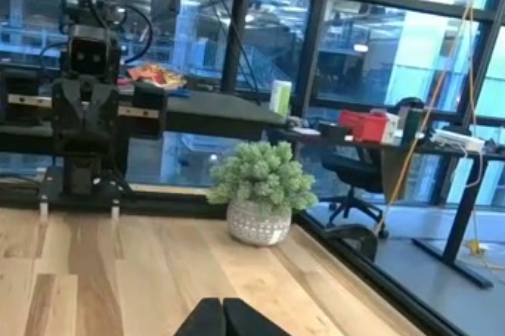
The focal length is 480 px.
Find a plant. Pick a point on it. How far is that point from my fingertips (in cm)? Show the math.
Where the fingertips would meet: at (229, 314), depth ≈ 10.9 cm
Plant: at (259, 176), depth ≈ 63.2 cm
Forward = object depth − fingertip depth = 63.2 − 10.9 = 52.3 cm
Right of the fingertips ≈ 9.0 cm
Down from the fingertips ≈ -9.3 cm
Distance = √(forward² + right² + down²) = √(52.3² + 9.0² + (-9.3)²) = 53.9 cm
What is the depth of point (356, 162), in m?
3.326
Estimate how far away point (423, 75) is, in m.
3.736
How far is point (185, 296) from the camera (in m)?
0.517
